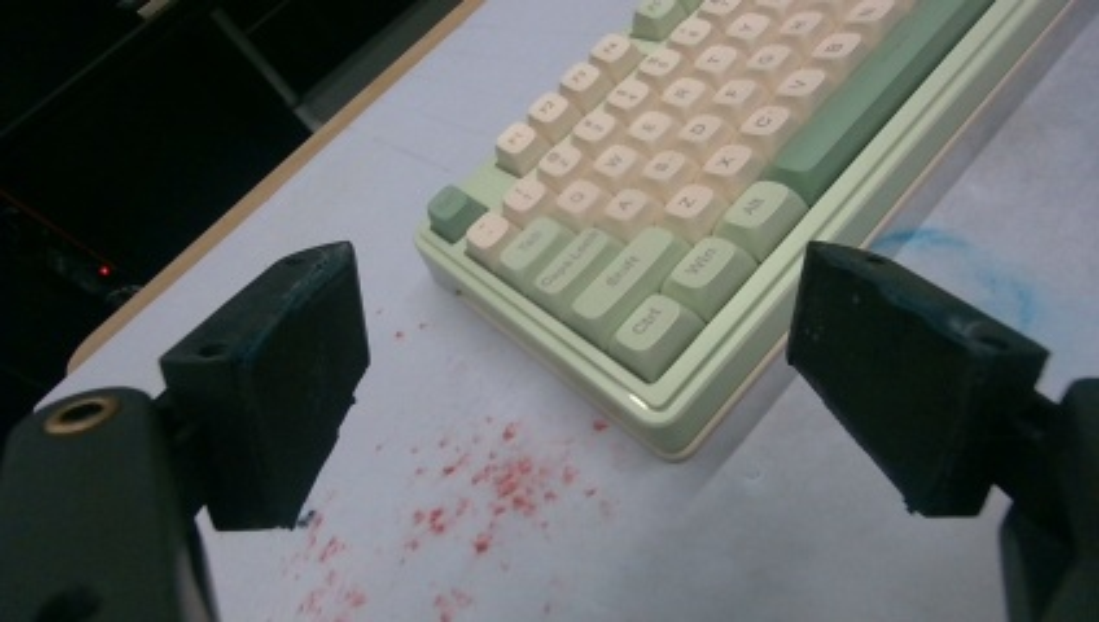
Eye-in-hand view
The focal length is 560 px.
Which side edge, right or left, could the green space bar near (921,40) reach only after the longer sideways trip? left
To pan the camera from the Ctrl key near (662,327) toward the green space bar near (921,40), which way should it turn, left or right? right
